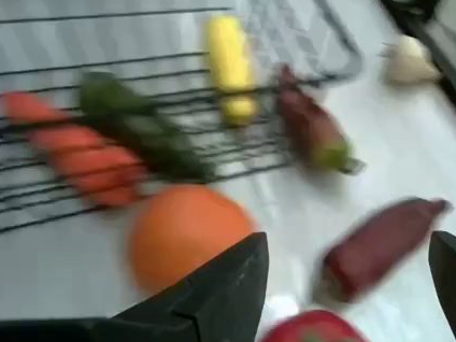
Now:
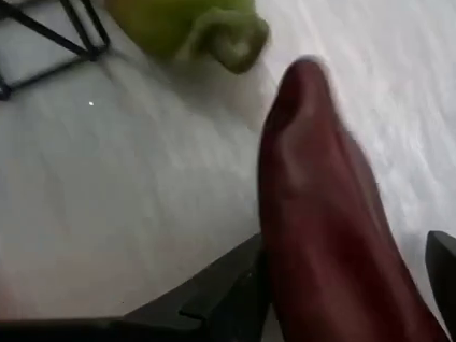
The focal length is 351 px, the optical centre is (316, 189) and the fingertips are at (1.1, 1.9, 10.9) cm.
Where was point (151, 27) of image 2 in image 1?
[325, 158]
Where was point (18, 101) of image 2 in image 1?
[251, 177]
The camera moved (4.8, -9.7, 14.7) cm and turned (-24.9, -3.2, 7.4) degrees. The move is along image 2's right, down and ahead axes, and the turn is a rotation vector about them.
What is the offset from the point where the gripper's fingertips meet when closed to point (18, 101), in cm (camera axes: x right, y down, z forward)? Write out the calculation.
Same point in image 1: (251, 177)
Lens distortion: small
Corrected for the turn = (251, 177) rotated by (24.9, 3.2, -7.4) degrees = (253, 21)
Parallax in x = 253 − 18 = 235 px
Pixels from centre = 253 − 316 = -63 px
Depth = (focal length × move right − pixels from centre × move ahead) / parallax = (351 × 4.8 − (-63) × 14.7) / 235 = (1684.8 − (-926.1)) / 235 = 2610.9 / 235 = 11.1 cm
Right of the camera ≈ -9.6 cm
Down from the camera ≈ -2.8 cm
From the fingertips = (right, down, depth) − fingertips = (-9.6, -2.8, 11.1) − (1.1, 1.9, 10.9) = (-10.7, -4.7, 0.2) cm
Would the fingertips close on that exact spot? no
